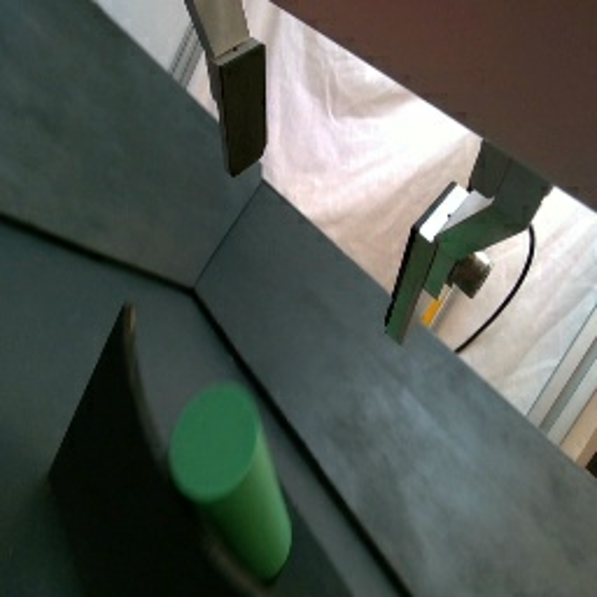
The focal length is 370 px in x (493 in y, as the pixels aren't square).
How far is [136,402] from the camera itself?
150 mm

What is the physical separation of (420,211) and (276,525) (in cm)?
46.6

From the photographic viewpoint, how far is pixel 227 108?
14.0cm

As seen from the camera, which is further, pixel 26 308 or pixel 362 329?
pixel 362 329

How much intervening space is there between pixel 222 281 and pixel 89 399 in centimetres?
31.5

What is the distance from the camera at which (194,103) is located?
1.644 ft

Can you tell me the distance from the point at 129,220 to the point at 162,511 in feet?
1.05

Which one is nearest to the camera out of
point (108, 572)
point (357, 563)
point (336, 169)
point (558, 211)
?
point (108, 572)

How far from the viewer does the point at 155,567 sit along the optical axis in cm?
13.1

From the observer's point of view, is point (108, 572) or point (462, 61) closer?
point (462, 61)

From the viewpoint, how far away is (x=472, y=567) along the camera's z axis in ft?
0.98

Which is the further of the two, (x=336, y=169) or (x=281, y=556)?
(x=336, y=169)

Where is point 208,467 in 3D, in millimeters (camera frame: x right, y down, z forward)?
(-28, 43, 125)

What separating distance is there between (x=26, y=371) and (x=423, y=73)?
235mm

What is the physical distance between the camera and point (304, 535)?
0.21 meters

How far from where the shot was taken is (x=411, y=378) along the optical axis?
15.77 inches

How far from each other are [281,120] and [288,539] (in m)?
0.67

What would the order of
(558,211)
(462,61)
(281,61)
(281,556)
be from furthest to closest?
(281,61)
(558,211)
(281,556)
(462,61)

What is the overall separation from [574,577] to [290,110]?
0.68 m

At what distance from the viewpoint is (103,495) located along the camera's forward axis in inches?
5.96

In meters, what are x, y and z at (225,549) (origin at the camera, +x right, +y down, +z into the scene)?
(-0.022, 0.062, 0.122)

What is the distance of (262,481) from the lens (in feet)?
0.46

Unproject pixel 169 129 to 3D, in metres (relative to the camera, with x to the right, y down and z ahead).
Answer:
(-0.154, -0.162, 0.456)
